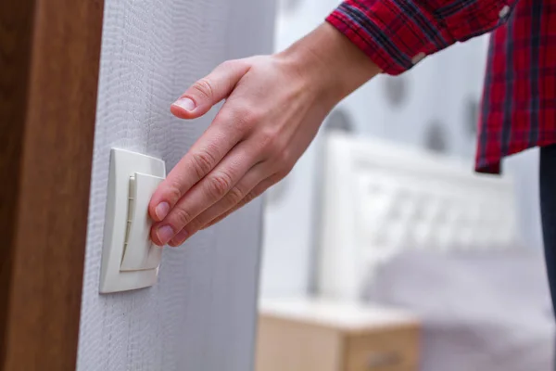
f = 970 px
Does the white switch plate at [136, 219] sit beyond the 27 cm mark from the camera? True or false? true
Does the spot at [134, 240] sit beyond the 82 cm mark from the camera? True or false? false
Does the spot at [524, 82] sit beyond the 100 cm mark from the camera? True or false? false
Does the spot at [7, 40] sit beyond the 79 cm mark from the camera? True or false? false
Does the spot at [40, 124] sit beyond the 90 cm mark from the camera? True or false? false
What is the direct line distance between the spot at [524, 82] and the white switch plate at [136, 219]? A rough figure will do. 14 in
